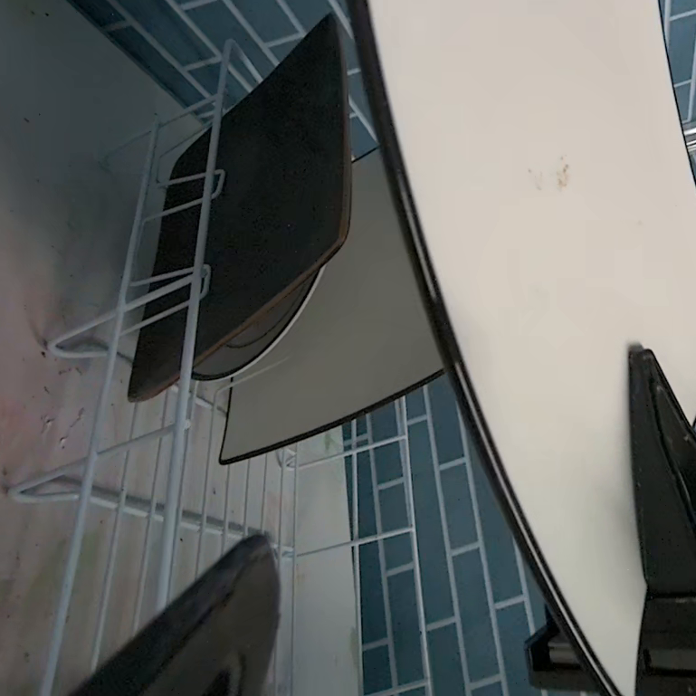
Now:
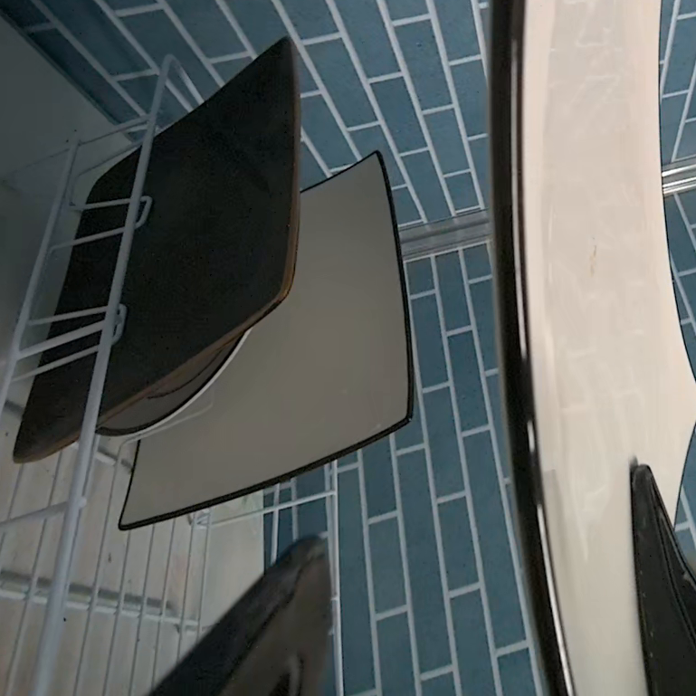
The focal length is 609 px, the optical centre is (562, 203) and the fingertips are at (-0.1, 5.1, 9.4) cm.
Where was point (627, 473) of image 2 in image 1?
[625, 355]
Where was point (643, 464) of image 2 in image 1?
[644, 348]
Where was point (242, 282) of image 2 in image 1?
[303, 242]
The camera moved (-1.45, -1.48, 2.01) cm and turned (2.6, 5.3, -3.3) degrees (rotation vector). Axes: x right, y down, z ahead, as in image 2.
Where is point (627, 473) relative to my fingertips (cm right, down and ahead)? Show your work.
Same point in image 1: (625, 355)
Lens distortion: small, but non-square pixels can throw off triangulation
Estimated depth ≈ 18.4 cm
Right of the camera ≈ 2.0 cm
Down from the camera ≈ 7.6 cm
From the fingertips = (right, down, depth) - fingertips = (2.0, 7.6, 18.4) - (-0.1, 5.1, 9.4) = (2.1, 2.5, 9.0) cm
Between the fingers? no
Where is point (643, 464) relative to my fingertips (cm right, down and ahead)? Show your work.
Same point in image 1: (644, 348)
Lens distortion: small, but non-square pixels can throw off triangulation
Estimated depth ≈ 19.8 cm
Right of the camera ≈ 2.6 cm
Down from the camera ≈ 7.9 cm
From the fingertips = (right, down, depth) - fingertips = (2.6, 7.9, 19.8) - (-0.1, 5.1, 9.4) = (2.7, 2.8, 10.4) cm
Between the fingers? no
